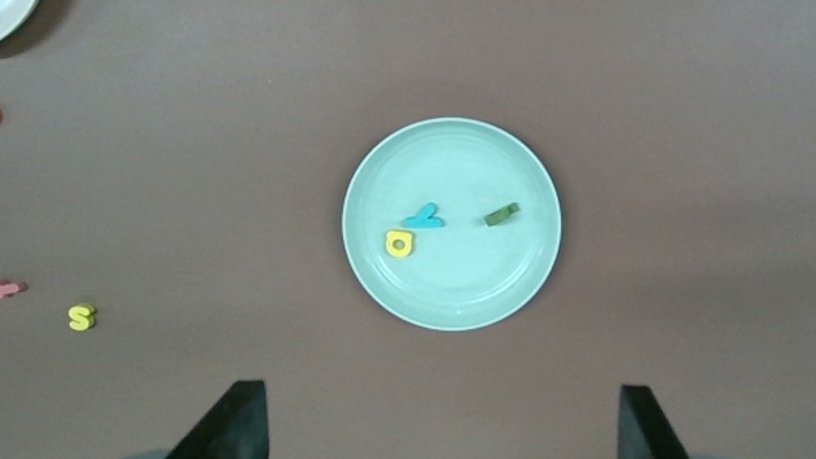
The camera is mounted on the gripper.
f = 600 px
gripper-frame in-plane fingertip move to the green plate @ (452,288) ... left: 0.02 m, down: 0.09 m
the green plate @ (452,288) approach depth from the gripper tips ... 0.40 m
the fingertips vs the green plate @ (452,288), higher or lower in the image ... lower
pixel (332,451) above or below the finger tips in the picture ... below
